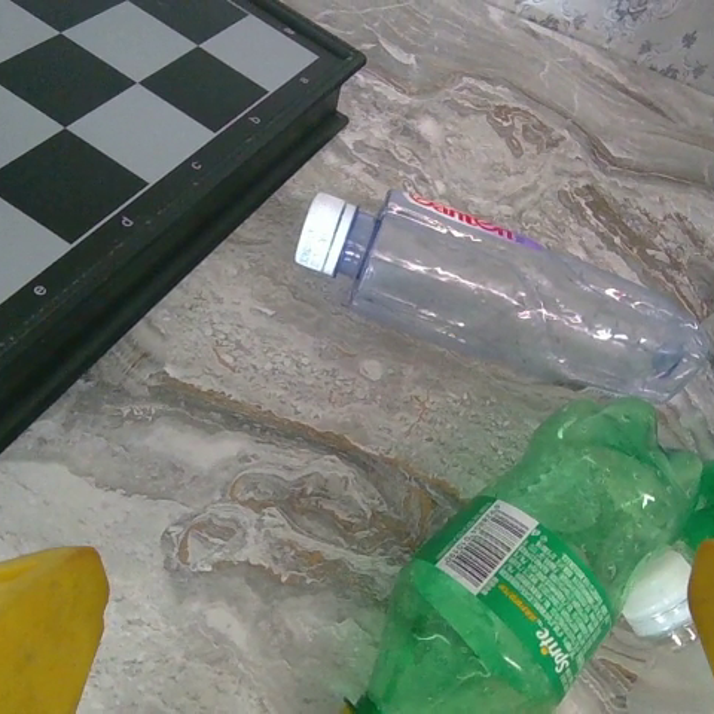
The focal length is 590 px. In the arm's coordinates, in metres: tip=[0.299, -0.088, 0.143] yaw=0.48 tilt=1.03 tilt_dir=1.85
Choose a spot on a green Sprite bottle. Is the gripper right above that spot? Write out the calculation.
Green Sprite bottle: pixel (543, 580)
Where the gripper would land: (277, 649)
Offset right in the picture ~ 0.067 m
Offset up in the picture ~ 0.015 m
Picture right, in the arm's axes = (cos(yaw), sin(yaw)) = (cos(0.48), sin(0.48)) = (0.887, 0.462)
Picture up, in the arm's axes = (-sin(yaw), cos(yaw)) = (-0.462, 0.887)
Move = offset right * picture right + offset up * picture up = 0.067 * (0.887, 0.462) + 0.015 * (-0.462, 0.887) = (0.052, 0.044) m
Target = tip + move = (0.299, -0.088) + (0.052, 0.044) = (0.351, -0.044) m
Length of the move = sqrt(0.052**2 + 0.044**2) = 0.068 m
Lined up (within 0.02 m)? 0.068 >= 0.02, so no
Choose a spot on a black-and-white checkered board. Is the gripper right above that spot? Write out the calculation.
Black-and-white checkered board: pixel (37, 150)
Where the gripper would land: (277, 649)
Offset right in the picture ~ -0.112 m
Offset up in the picture ~ 0.157 m
Picture right, in the arm's axes = (cos(yaw), sin(yaw)) = (cos(0.48), sin(0.48)) = (0.887, 0.462)
Picture up, in the arm's axes = (-sin(yaw), cos(yaw)) = (-0.462, 0.887)
Move = offset right * picture right + offset up * picture up = -0.112 * (0.887, 0.462) + 0.157 * (-0.462, 0.887) = (-0.172, 0.088) m
Target = tip + move = (0.299, -0.088) + (-0.172, 0.088) = (0.127, 0.000) m
Length of the move = sqrt((-0.172)**2 + 0.088**2) = 0.193 m
Lined up (within 0.02 m)? 0.193 >= 0.02, so no
